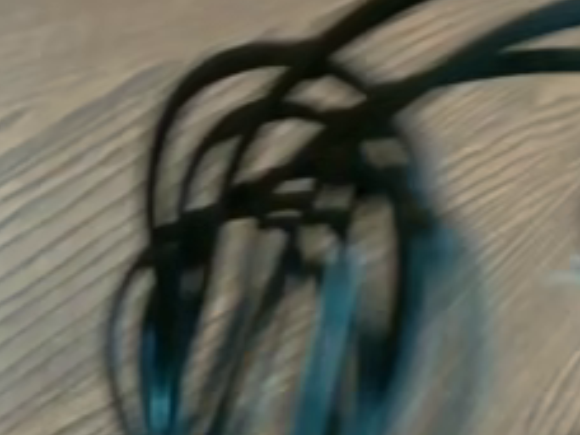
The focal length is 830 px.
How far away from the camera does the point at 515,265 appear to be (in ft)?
1.92

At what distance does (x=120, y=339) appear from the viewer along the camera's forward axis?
354mm

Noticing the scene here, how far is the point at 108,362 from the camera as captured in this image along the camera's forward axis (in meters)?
0.34

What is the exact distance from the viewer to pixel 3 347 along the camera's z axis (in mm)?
317

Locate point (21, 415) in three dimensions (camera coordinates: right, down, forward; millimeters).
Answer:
(-105, 78, 310)

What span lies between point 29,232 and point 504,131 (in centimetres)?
41.2

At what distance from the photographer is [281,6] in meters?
0.52

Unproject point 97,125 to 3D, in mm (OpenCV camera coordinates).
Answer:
(-92, -43, 392)

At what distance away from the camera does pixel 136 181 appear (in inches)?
15.52

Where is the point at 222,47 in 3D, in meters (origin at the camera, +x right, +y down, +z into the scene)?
(-0.039, -0.095, 0.472)

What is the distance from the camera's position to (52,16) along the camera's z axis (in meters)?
0.40

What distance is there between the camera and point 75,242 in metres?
0.36

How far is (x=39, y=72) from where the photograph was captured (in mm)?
381
